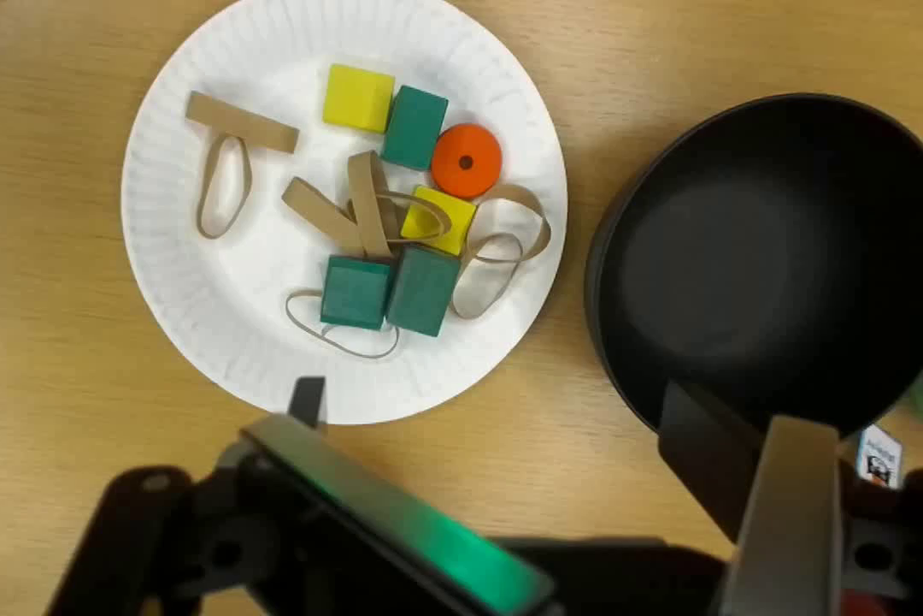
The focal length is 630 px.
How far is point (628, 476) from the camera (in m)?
0.373
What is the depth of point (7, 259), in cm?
33.9
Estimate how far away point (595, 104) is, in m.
0.329
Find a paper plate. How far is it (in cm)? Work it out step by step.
Position in the image: (256, 58)
Edge pixels: (122, 212), (566, 212)
Apparent span = 566 − 122 = 444 px
Actual span ≈ 22.9 cm
Depth = focal length × actual span / apparent span = 630 × 22.9 / 444 = 32.5 cm
